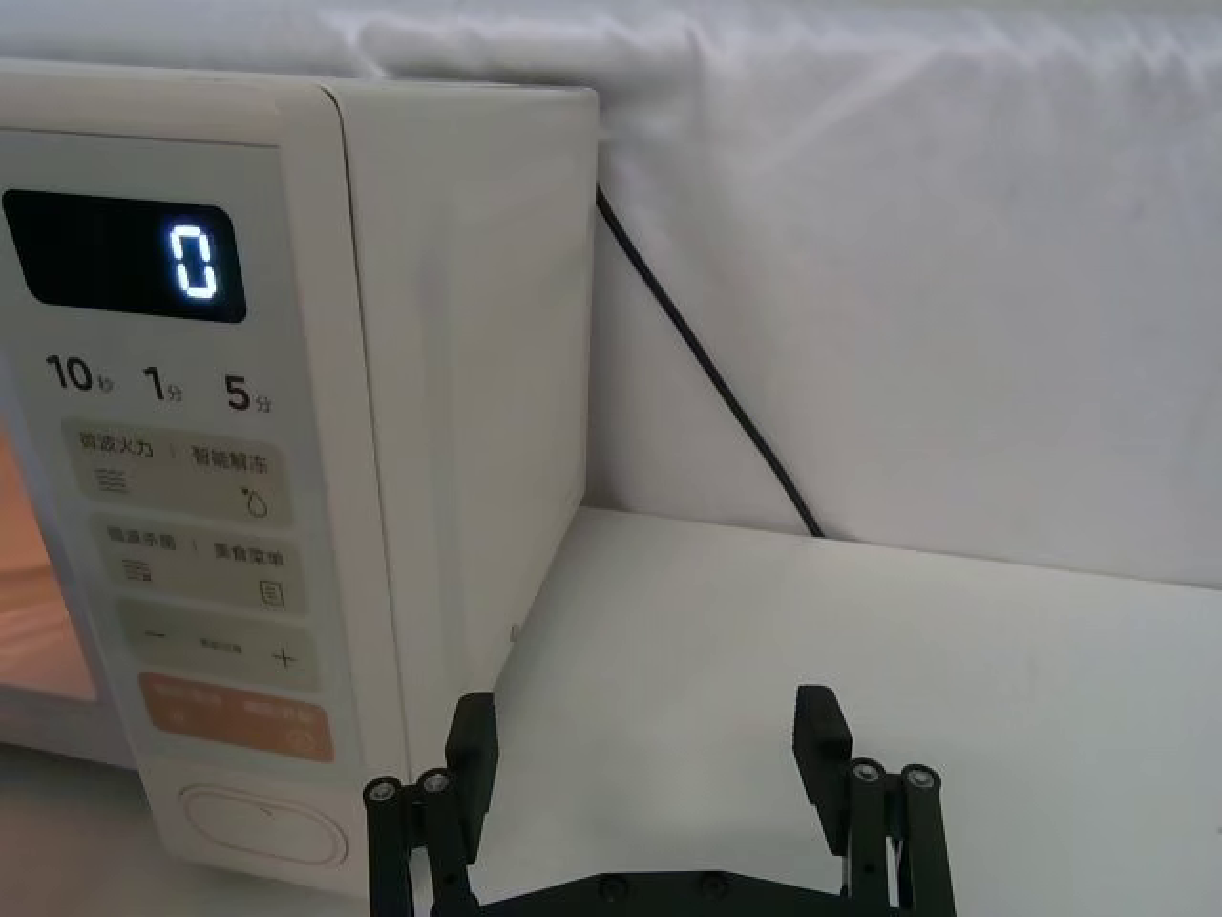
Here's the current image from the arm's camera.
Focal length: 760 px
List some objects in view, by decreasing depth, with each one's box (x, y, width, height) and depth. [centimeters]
black power cord: [596, 187, 227, 350]; 42.2 cm
white cloth: [0, 0, 1222, 585]; 39.1 cm
white microwave oven: [0, 63, 598, 831]; 15.9 cm

